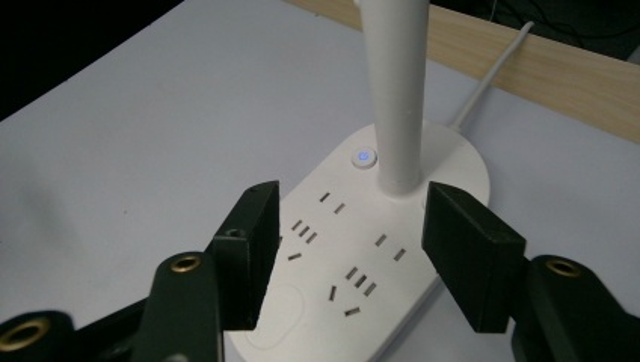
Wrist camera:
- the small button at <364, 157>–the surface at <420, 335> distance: 10.7 cm.
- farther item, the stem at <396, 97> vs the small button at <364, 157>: The small button.
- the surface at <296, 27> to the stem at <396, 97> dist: 26.8 cm.
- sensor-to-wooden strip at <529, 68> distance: 28.0 cm.
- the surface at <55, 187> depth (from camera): 31.0 cm.
